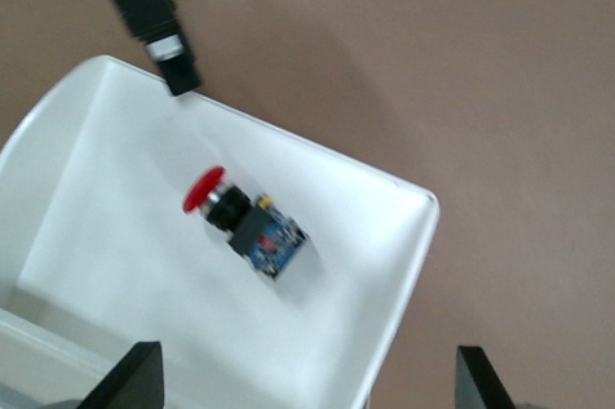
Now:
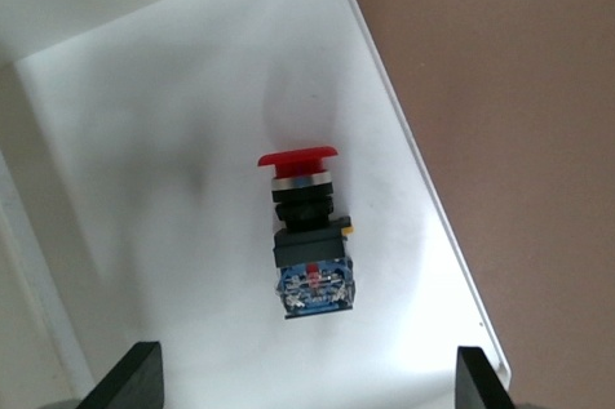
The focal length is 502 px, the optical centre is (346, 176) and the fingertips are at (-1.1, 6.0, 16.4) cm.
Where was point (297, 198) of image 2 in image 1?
[220, 209]
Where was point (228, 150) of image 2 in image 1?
[168, 221]
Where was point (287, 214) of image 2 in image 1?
[223, 223]
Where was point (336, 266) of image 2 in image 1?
[273, 225]
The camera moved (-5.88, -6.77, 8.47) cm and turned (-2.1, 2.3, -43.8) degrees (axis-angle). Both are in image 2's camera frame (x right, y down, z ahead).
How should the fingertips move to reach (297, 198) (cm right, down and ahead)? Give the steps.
Match in image 1: (220, 209)
Lens distortion: small
Corrected for the turn = (220, 209) rotated by (2.1, -2.3, 43.8) degrees = (219, 88)
Shift in y = 88 - 198 = -110 px
Pixels from centre = 88 - 176 = -88 px
Depth = (focal length × move down - pixels from centre × move ahead) / shift = (502 × (-6.77) - (-88) × 8.47) / (-110) = (-3398.54 - (-745.36)) / (-110) = -2653.18 / (-110) = 24.1 cm
Right of the camera = (x - centre x) × depth / focal length = (297 - 346) × 24.1 / 502 = -2.4 cm
Down from the camera = (y - centre y) × depth / focal length = (198 - 176) × 24.1 / 502 = 1.1 cm
From the fingertips = (right, down, depth) - fingertips = (-2.4, 1.1, 24.1) - (-1.1, 6.0, 16.4) = (-1.3, -4.9, 7.7) cm
If I closed now, would that point be between the fingertips? no
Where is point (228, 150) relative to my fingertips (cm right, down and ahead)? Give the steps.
Match in image 1: (168, 221)
Lens distortion: small
Corrected for the turn = (168, 221) rotated by (2.1, -2.3, 43.8) degrees = (172, 59)
Shift in y = 59 - 150 = -91 px
Pixels from centre = 59 - 176 = -117 px
Depth = (focal length × move down - pixels from centre × move ahead) / shift = (502 × (-6.77) - (-117) × 8.47) / (-91) = (-3398.54 - (-990.99)) / (-91) = -2407.55 / (-91) = 26.5 cm
Right of the camera = (x - centre x) × depth / focal length = (228 - 346) × 26.5 / 502 = -6.2 cm
Down from the camera = (y - centre y) × depth / focal length = (150 - 176) × 26.5 / 502 = -1.4 cm
From the fingertips = (right, down, depth) - fingertips = (-6.2, -1.4, 26.5) - (-1.1, 6.0, 16.4) = (-5.1, -7.4, 10.1) cm
If I closed now, would that point be between the fingertips? no
